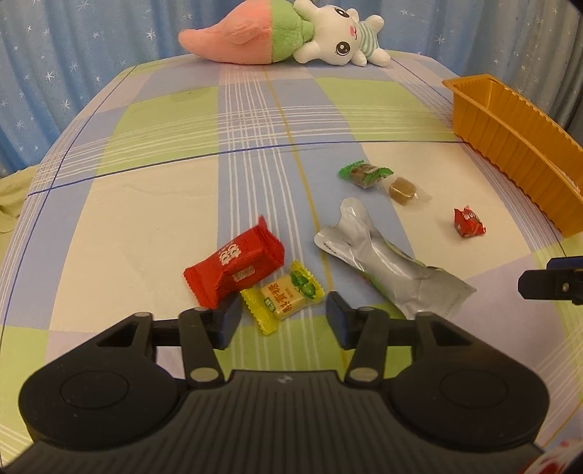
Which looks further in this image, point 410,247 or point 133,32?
point 133,32

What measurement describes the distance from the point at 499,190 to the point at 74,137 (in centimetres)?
57.5

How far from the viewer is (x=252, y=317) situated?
0.539 feet

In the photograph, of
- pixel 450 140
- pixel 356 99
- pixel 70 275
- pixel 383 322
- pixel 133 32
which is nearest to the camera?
pixel 383 322

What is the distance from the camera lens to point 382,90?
360 mm

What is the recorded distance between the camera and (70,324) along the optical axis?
0.496 ft

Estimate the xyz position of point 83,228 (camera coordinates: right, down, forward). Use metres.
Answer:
(-0.190, -0.002, 0.205)

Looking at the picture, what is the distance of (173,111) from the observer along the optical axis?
32.1cm

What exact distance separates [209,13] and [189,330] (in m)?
0.716

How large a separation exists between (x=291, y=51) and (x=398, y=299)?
411mm

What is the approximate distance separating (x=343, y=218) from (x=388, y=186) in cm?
8.3

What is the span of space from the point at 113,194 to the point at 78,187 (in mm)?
63

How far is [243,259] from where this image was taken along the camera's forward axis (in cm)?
15.9

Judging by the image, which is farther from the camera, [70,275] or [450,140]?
[450,140]

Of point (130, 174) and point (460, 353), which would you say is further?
point (130, 174)

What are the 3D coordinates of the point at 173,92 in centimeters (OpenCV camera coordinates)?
(-17.3, -21.5, 35.9)

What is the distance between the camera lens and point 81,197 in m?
0.230

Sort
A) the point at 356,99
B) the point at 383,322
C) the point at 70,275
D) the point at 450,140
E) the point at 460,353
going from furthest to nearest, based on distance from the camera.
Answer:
the point at 356,99 → the point at 450,140 → the point at 70,275 → the point at 383,322 → the point at 460,353

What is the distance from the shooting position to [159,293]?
17.2 cm

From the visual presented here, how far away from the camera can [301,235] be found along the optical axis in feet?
0.664

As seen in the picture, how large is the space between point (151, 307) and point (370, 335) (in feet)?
0.484

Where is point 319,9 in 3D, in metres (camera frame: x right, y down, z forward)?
(0.059, -0.379, 0.349)

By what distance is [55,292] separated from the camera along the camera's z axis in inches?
6.51
